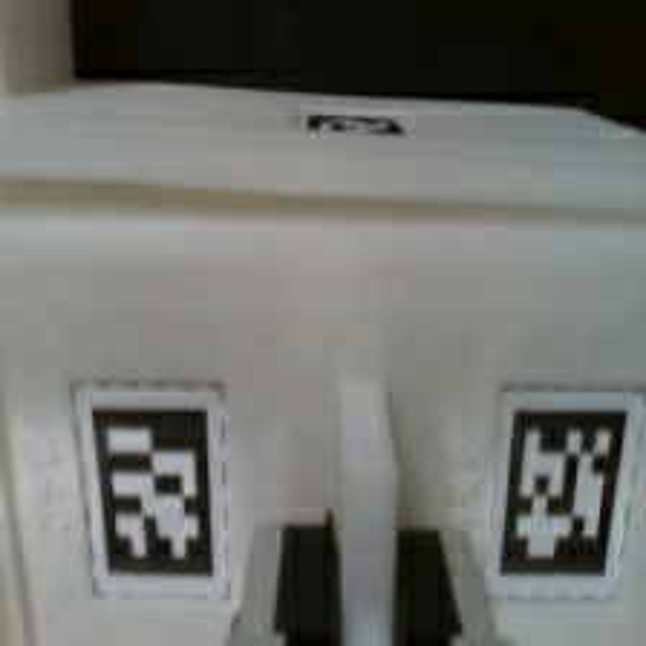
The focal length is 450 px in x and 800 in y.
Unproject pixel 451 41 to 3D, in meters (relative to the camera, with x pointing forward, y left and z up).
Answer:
(0.118, -0.032, 0.040)

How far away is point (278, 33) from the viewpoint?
11.8cm

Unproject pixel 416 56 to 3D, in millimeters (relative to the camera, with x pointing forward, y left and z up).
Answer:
(119, -23, 38)

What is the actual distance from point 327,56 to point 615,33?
0.07 m

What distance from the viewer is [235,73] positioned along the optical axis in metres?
0.12

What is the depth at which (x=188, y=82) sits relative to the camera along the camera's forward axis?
0.394 ft

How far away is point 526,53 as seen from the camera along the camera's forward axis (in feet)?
0.39

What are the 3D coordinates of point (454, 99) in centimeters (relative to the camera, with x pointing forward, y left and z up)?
(12.1, -3.4, 3.3)

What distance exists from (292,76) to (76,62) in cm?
5.6

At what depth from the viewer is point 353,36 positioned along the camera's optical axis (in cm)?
11.8

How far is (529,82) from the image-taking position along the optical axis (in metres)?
0.12

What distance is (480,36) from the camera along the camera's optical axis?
4.65 inches

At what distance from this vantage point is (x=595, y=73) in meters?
0.12

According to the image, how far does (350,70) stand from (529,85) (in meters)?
0.05

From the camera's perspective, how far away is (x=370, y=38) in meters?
0.12
